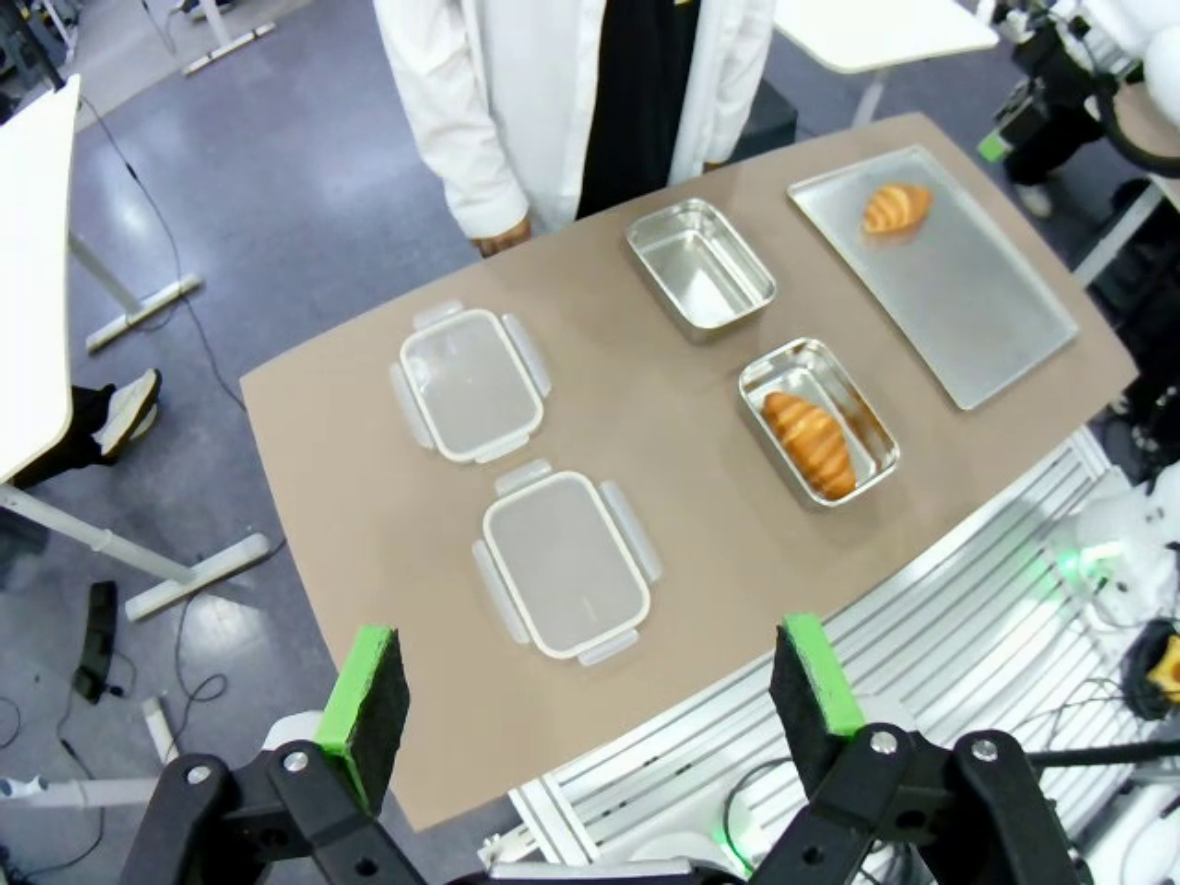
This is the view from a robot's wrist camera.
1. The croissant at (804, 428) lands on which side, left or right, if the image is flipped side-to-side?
Left.
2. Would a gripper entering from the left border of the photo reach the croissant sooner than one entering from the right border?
No.
